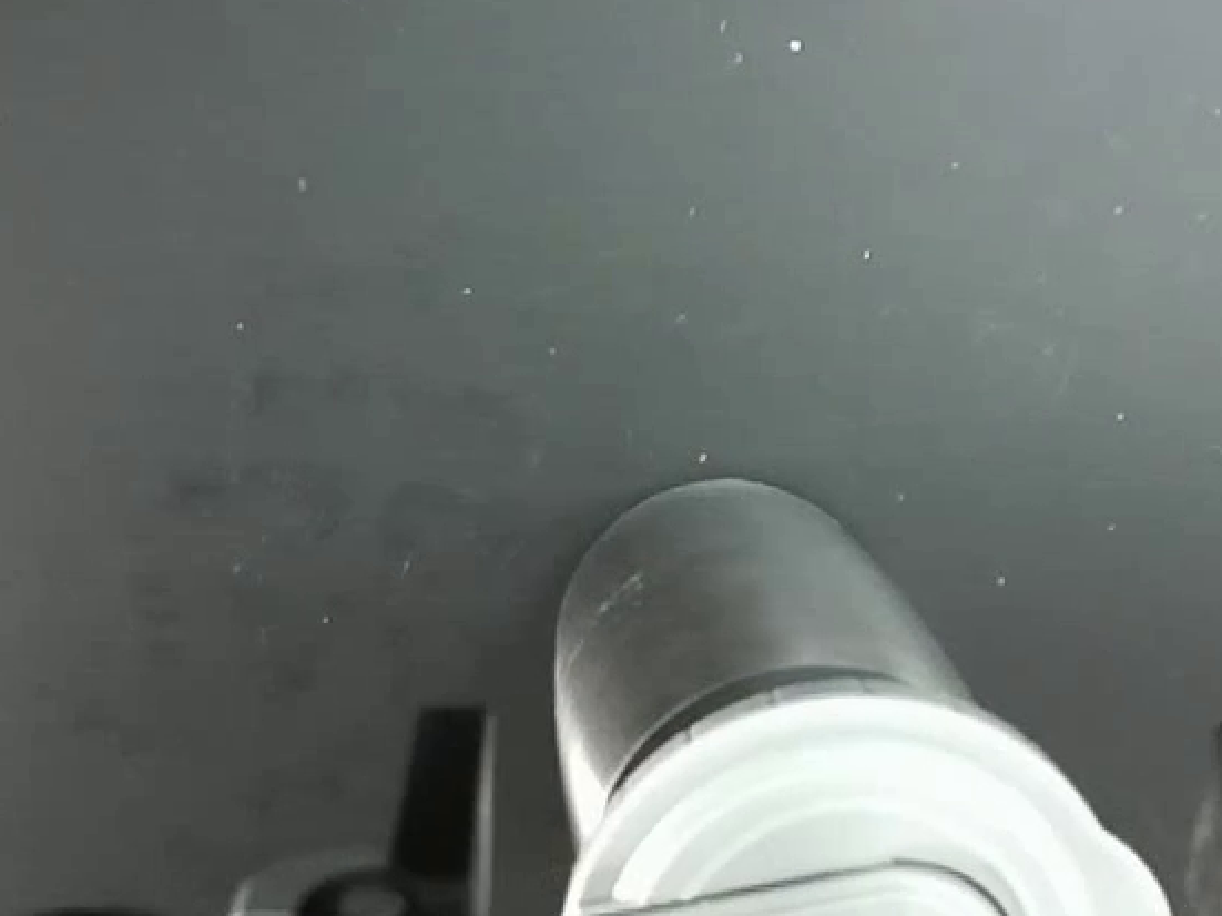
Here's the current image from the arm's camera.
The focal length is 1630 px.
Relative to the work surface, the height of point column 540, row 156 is 0.0 centimeters.
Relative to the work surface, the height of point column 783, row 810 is 23.8 centimeters.
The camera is 46.9 centimeters above the work surface.
